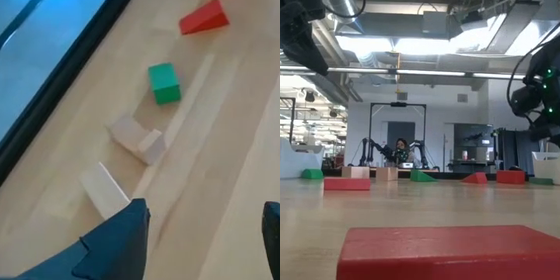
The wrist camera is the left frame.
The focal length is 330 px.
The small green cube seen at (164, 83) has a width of 34 mm.
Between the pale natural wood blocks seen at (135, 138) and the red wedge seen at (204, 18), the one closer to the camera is the pale natural wood blocks.
